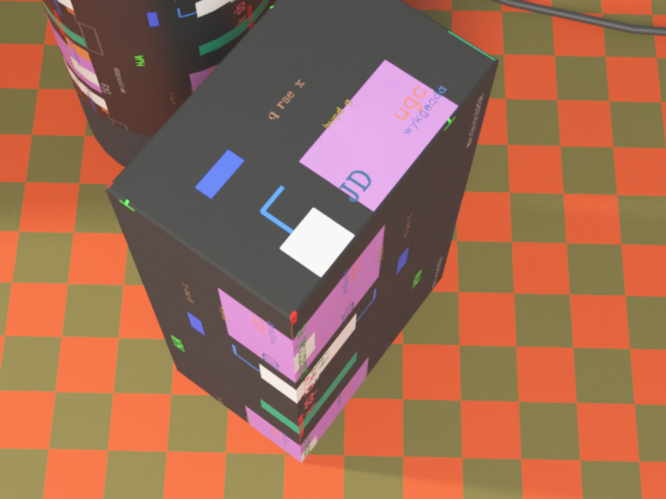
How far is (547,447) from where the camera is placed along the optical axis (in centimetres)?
44.4

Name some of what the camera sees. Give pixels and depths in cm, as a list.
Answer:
- box (305,205): 30.0 cm

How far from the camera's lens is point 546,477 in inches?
17.29

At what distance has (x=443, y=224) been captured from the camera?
1.303 ft

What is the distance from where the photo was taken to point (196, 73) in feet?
1.34

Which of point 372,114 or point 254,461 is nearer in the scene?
point 372,114

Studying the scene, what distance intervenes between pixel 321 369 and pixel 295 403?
14 mm

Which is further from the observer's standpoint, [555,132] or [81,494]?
[555,132]

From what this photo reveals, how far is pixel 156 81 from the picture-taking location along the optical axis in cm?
40.9

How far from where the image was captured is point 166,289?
1.150ft

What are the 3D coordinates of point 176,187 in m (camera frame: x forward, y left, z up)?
(0.302, 0.041, 0.016)

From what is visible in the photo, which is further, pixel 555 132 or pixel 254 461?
pixel 555 132

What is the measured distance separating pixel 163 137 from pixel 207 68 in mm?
108

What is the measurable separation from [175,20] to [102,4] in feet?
0.08

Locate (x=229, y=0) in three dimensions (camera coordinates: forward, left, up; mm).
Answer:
(382, 34, 82)

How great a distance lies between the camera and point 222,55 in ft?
1.33

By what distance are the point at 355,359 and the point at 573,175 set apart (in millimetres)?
143

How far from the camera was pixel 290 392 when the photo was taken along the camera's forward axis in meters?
0.35
